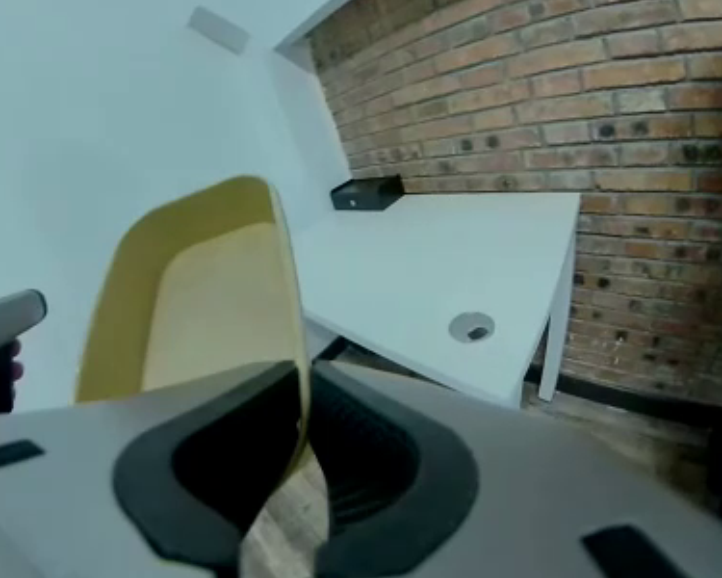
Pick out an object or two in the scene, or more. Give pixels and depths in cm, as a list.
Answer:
- thin yellow wall [187, 299]: 16.8 cm

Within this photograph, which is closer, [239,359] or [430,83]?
[239,359]

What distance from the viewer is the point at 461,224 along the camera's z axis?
2.318ft

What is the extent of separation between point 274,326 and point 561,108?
775 mm

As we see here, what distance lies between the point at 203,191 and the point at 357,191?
85.6 centimetres

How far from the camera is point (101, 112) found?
22.49 inches

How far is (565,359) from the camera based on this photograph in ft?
3.125

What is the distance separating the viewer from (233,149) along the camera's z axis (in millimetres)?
909

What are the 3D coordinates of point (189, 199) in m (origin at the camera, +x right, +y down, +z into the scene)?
(-0.113, -0.056, 0.165)

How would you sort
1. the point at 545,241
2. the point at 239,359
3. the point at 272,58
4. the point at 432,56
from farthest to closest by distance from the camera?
the point at 272,58 > the point at 432,56 > the point at 545,241 > the point at 239,359

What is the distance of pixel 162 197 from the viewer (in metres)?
0.788

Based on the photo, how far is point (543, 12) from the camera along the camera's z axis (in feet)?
1.368

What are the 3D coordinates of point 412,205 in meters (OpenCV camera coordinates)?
(0.171, -0.262, 0.904)

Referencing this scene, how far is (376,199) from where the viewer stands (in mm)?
925

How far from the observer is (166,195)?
79.5cm

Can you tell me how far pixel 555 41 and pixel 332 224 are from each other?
0.823 metres

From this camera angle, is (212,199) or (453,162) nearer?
(212,199)

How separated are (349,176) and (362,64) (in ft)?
1.451
